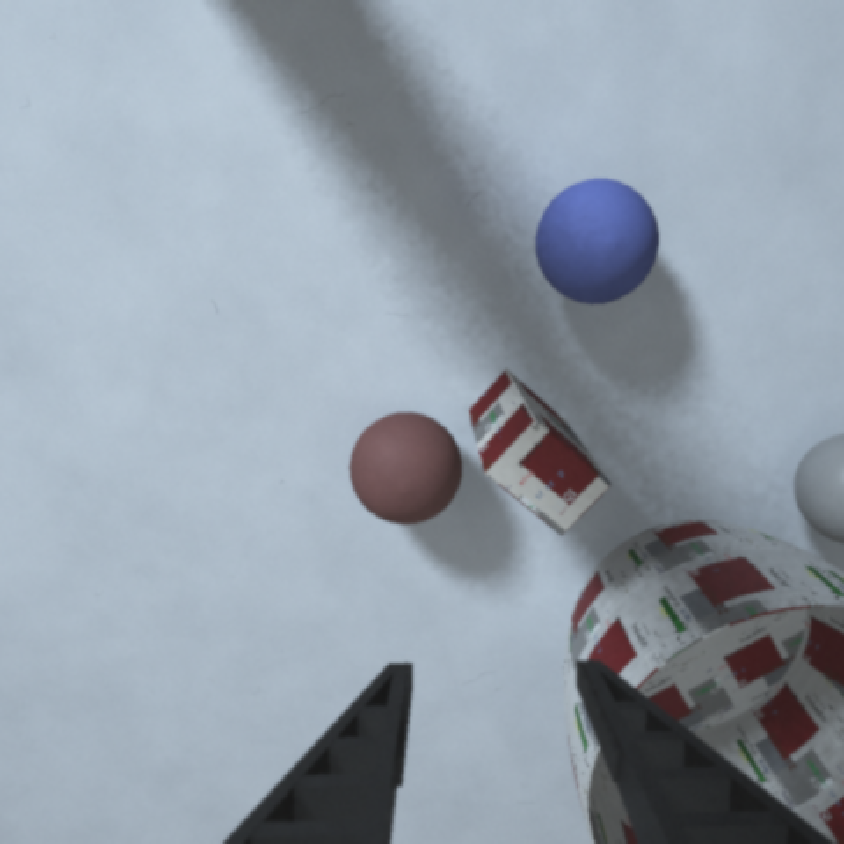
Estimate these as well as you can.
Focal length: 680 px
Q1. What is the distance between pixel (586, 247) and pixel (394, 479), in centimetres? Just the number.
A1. 13.4

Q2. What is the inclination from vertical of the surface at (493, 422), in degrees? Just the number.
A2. 0

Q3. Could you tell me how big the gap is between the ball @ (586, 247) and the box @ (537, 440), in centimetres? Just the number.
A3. 4.7

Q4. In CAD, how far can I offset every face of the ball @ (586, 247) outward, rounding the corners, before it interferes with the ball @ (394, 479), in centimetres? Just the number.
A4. 8.6

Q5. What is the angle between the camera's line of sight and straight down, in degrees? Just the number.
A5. 17

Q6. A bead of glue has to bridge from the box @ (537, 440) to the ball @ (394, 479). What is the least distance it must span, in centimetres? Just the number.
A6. 1.1

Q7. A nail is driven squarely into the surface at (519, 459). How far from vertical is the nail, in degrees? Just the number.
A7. 0

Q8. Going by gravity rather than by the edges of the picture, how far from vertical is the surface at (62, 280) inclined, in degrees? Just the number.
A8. 90

